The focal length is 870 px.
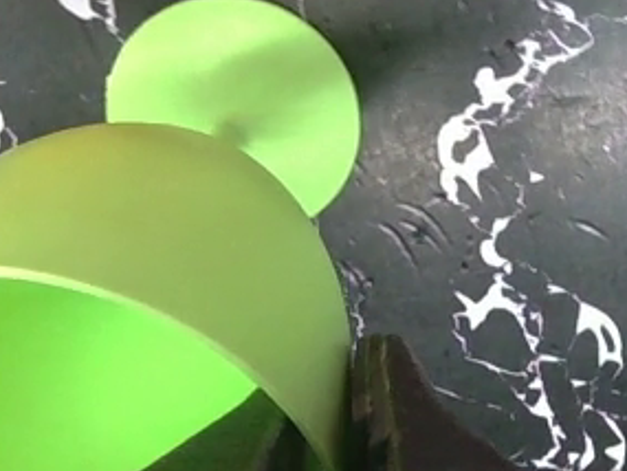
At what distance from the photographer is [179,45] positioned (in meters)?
0.255

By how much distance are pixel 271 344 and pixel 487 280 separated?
0.178m

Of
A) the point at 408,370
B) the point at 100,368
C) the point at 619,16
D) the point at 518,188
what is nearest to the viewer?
the point at 408,370

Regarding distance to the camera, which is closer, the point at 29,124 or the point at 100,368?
the point at 100,368

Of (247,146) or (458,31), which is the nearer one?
(458,31)

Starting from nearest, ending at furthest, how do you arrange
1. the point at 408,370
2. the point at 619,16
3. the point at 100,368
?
the point at 408,370
the point at 100,368
the point at 619,16

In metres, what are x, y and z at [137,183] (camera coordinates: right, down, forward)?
(-0.023, -0.007, 0.117)

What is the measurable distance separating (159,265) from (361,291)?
183 mm

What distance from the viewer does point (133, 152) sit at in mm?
127

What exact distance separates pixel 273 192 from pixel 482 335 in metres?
0.157

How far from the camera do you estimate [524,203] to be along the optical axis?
10.23 inches

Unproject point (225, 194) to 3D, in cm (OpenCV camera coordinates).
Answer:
(-1.2, -0.6, 12.7)

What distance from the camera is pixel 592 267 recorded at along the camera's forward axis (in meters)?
0.265

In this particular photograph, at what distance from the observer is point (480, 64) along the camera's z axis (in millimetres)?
245

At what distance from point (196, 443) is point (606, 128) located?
0.614ft

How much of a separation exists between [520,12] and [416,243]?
0.253 feet

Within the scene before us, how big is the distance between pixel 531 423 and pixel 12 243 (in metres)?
0.231

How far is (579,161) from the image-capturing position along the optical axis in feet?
0.826

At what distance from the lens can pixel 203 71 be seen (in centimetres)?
25.7

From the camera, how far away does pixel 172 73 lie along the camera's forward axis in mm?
259

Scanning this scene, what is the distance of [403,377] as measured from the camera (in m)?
0.118

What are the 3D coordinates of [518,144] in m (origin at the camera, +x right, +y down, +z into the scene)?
(0.061, -0.027, 0.253)

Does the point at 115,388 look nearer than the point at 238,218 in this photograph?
No
